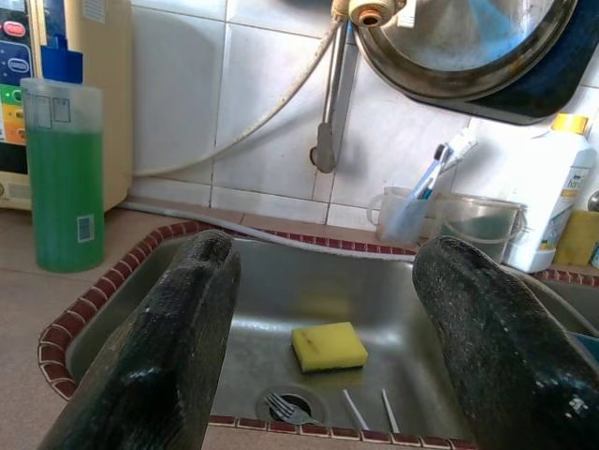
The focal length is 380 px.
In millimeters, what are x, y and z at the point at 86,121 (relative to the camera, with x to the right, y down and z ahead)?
(-191, -90, 328)

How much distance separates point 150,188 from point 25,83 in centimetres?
29.3

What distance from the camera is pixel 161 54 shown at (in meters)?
0.54

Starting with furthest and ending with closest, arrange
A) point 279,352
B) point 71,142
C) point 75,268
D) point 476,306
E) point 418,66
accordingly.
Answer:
point 279,352 > point 418,66 > point 75,268 > point 71,142 > point 476,306

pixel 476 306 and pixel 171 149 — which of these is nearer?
pixel 476 306

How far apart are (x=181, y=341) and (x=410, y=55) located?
0.52 m

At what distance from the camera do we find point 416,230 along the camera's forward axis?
0.56 m

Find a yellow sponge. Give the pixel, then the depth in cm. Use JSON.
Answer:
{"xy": [328, 345], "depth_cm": 53.2}

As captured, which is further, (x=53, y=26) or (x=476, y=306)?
(x=53, y=26)

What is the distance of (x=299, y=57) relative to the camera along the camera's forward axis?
54.4 centimetres

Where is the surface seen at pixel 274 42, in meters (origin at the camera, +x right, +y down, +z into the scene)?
(-0.041, -0.261, 0.538)

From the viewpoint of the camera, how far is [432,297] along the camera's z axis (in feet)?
0.31

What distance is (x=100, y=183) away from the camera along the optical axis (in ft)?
1.19

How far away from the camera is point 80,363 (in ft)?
0.93

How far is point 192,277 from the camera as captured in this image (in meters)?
0.07

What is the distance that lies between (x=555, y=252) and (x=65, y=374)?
0.69 meters

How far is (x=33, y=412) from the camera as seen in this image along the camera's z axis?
0.21 metres

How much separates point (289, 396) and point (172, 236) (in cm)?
25.8

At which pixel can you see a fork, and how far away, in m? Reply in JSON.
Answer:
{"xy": [286, 408], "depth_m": 0.457}
